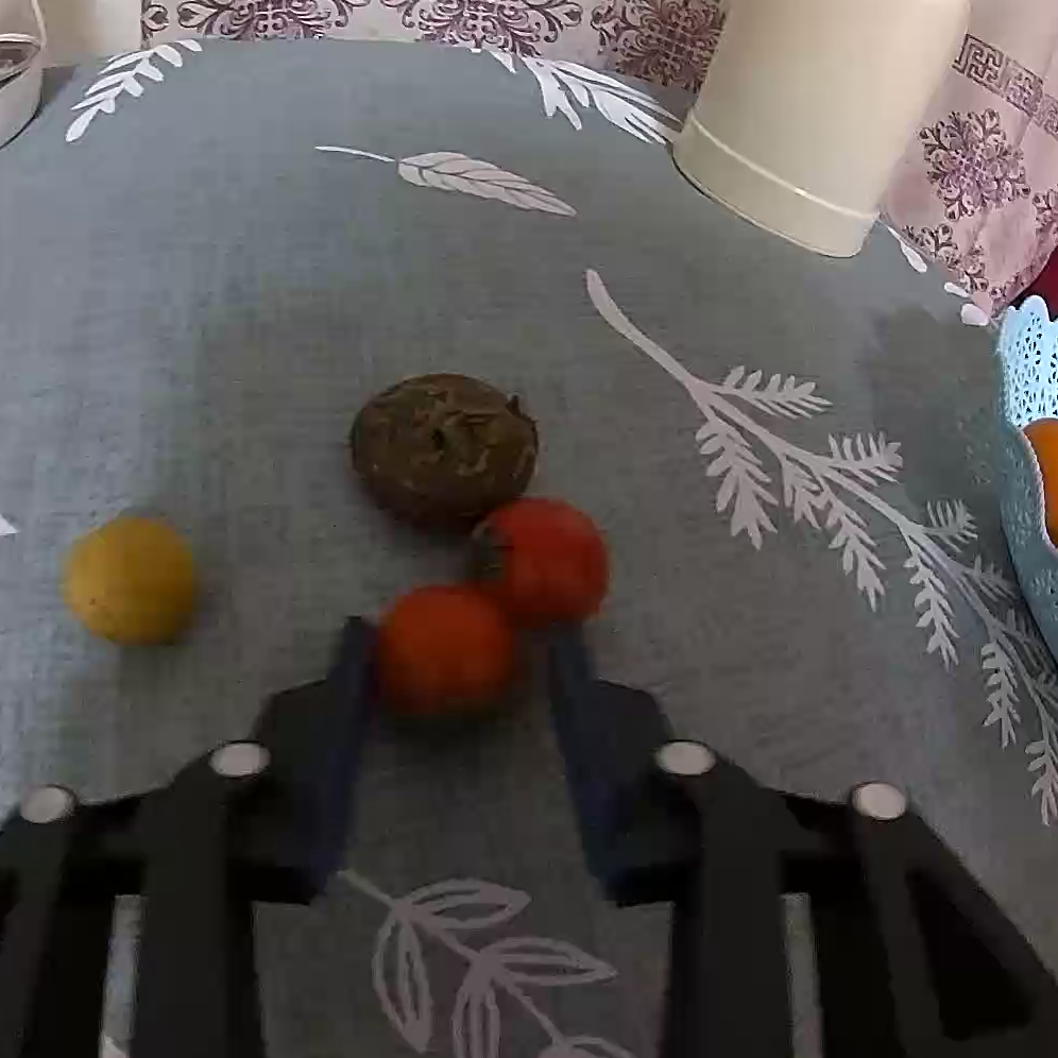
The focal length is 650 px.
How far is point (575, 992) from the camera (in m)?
0.089
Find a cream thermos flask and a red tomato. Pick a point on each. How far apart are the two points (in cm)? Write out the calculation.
Cream thermos flask: at (849, 11), depth ~ 20.2 cm
Red tomato: at (543, 558), depth ~ 12.4 cm
Gap in the image plane ~ 28.2 cm
Depth gap = 20.2 - 12.4 = 7.8 cm
Distance = sqrt(gap in the image plane**2 + depth gap**2) = sqrt(28.2**2 + 7.8**2) = 29.3 cm
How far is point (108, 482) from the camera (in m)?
0.141
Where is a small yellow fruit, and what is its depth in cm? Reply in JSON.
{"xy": [130, 582], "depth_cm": 10.9}
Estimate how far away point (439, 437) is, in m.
0.141
